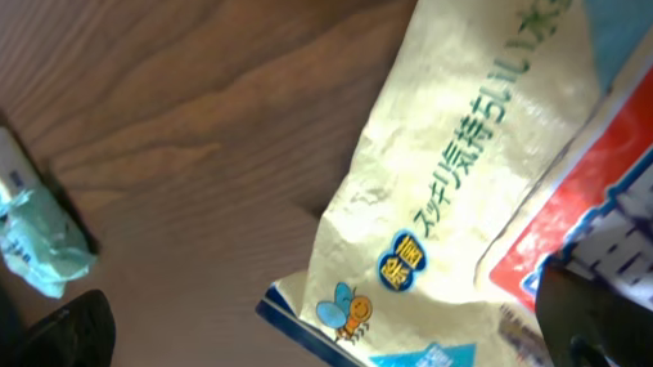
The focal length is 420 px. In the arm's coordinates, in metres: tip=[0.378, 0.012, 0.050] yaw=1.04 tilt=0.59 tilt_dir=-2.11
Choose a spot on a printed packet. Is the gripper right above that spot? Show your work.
Printed packet: pixel (540, 110)
Going straight down, the gripper lands at: (377, 242)
Gap right in the picture ≈ 0.033 m
Gap up in the picture ≈ 0.046 m
Picture right, in the arm's axes = (cos(yaw), sin(yaw)) = (cos(1.04), sin(1.04)) = (0.506, 0.862)
Picture up, in the arm's axes = (-sin(yaw), cos(yaw)) = (-0.862, 0.506)
Move = gap right × picture right + gap up × picture up = 0.033 × (0.506, 0.862) + 0.046 × (-0.862, 0.506) = (-0.023, 0.052) m
Goal = tip + move = (0.378, 0.012) + (-0.023, 0.052) = (0.355, 0.064) m
Length of the move = √((-0.023)² + 0.052²) = 0.057 m
Lined up (within 0.02 m)? 0.057 ≥ 0.02, so no
